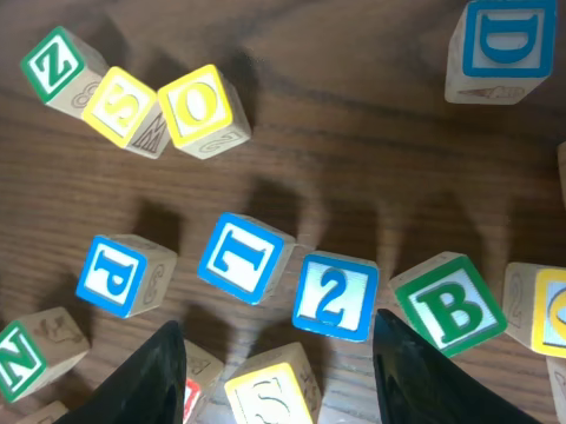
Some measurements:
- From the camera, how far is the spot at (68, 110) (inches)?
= 7.7
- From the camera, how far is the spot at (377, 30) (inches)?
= 7.3
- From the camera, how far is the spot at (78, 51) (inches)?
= 7.1
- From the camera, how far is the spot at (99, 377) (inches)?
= 8.0
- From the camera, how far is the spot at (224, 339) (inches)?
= 7.5
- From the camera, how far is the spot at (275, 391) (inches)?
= 6.0
